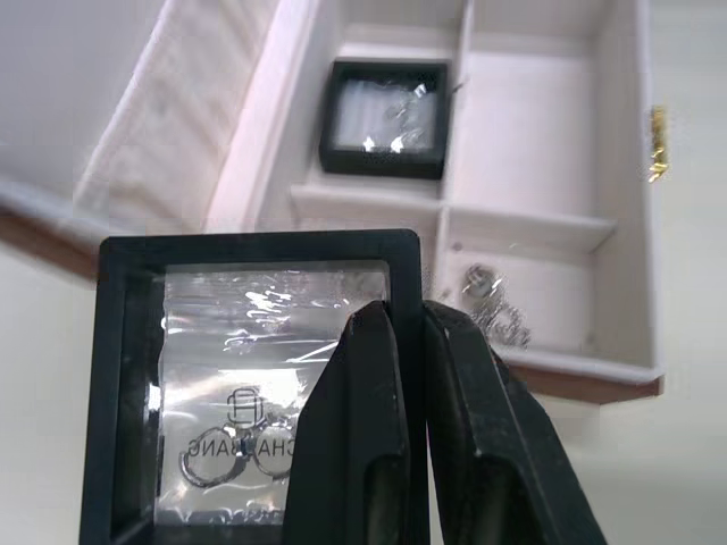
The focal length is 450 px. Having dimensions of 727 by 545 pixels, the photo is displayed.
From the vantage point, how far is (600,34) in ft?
0.833

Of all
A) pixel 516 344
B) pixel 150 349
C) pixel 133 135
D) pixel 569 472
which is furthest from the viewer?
pixel 516 344

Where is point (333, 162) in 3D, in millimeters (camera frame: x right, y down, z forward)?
(-16, -57, 238)

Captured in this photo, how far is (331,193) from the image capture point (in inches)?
8.40

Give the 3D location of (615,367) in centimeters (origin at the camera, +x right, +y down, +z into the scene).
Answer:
(8.5, 3.3, 14.9)

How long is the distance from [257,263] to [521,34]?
248 millimetres

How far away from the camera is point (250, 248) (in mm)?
100

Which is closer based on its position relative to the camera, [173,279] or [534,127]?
[173,279]

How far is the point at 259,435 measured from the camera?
0.100 m

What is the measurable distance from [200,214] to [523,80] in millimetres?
198

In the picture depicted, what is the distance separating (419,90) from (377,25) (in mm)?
61

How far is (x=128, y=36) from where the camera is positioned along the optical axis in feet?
0.488

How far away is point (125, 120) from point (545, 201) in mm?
191

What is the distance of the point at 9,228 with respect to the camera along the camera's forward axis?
112mm

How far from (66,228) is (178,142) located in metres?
0.056

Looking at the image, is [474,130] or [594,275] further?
[474,130]

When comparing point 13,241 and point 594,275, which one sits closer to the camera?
point 13,241

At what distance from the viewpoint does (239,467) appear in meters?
0.098

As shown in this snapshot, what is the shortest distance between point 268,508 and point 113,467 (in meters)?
0.033

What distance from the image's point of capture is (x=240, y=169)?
198 mm

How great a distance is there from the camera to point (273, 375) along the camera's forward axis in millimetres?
102

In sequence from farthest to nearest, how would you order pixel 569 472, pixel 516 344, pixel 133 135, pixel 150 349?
pixel 516 344
pixel 133 135
pixel 150 349
pixel 569 472

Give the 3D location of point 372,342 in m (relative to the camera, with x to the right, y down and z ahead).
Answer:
(0.001, 0.013, 0.079)
